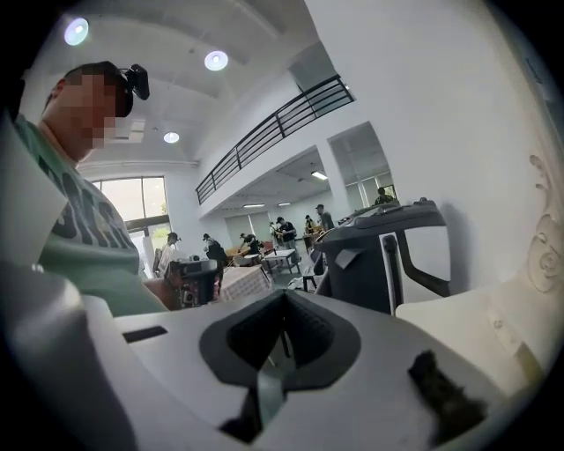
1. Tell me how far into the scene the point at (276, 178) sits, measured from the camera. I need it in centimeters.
Approx. 395.4 centimeters
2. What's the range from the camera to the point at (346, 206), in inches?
Approx. 82.6 inches
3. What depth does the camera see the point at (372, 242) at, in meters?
Approx. 0.529 meters
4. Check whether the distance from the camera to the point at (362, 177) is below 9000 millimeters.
Yes
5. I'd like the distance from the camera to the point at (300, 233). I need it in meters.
Approx. 5.763 meters
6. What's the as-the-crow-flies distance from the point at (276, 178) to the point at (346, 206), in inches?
Approx. 99.0 inches
